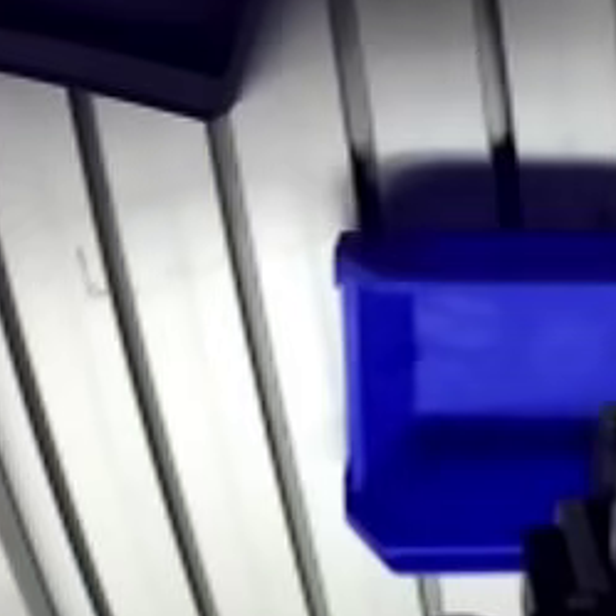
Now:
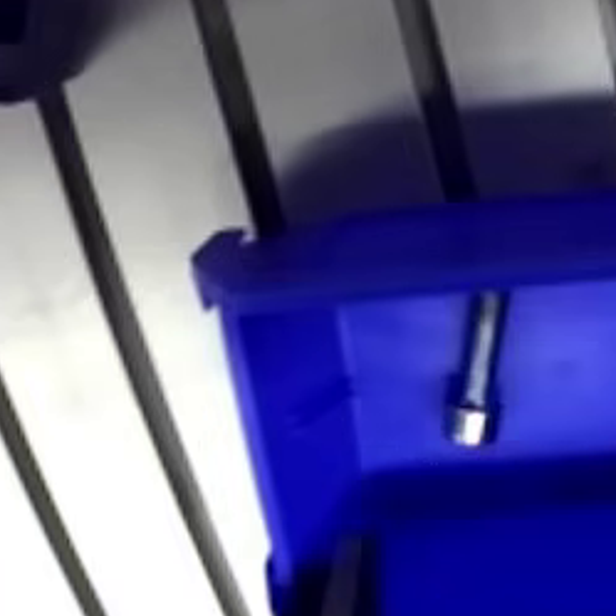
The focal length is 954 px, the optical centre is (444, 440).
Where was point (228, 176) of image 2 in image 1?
[347, 190]
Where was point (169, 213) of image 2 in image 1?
[298, 212]
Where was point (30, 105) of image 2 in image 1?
[205, 118]
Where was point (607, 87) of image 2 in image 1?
out of view
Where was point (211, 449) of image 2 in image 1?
[301, 390]
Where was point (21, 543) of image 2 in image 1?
[127, 455]
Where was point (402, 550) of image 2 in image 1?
[443, 474]
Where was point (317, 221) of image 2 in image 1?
[408, 231]
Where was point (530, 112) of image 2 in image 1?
[567, 171]
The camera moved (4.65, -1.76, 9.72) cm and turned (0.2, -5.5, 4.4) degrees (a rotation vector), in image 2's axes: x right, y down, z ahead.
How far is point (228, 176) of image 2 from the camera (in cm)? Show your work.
In image 1: (347, 190)
Lens distortion: too large to triangulate
Depth ~ 23.9 cm
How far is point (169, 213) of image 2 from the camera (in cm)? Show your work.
In image 1: (298, 212)
Lens distortion: too large to triangulate
Depth ~ 24.3 cm
